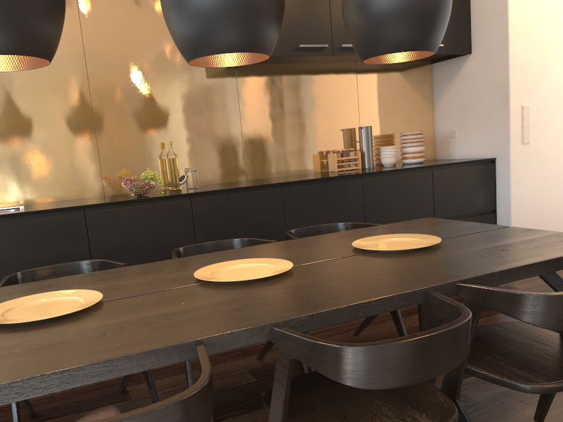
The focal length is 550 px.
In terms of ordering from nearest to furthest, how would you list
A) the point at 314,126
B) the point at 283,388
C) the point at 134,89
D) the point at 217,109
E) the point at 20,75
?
the point at 283,388, the point at 20,75, the point at 134,89, the point at 217,109, the point at 314,126

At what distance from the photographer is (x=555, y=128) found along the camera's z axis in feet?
14.7

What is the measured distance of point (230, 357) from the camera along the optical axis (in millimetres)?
2966

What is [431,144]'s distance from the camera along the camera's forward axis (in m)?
5.02

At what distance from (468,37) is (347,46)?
3.86ft

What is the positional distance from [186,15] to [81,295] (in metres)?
0.95

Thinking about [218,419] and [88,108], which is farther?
[88,108]

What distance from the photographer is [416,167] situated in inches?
161

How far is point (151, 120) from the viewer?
3.93 metres

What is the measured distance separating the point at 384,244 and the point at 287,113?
235 centimetres

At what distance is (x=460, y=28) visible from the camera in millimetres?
4465

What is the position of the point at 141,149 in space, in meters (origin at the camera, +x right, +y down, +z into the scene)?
(-1.00, -0.44, 3.91)

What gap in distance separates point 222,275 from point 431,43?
113 cm

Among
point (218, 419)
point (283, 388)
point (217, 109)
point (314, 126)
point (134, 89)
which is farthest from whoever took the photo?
point (314, 126)

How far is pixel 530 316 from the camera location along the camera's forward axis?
4.79ft

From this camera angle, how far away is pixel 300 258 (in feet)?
6.97

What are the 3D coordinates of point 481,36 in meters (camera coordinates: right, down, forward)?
(1.58, -1.37, 4.42)

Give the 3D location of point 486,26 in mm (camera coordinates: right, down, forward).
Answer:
(1595, -1437, 4377)

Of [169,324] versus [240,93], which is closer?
[169,324]

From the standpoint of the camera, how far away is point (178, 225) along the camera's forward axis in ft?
11.0

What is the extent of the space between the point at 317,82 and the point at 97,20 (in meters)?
1.72

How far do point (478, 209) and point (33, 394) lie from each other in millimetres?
3895
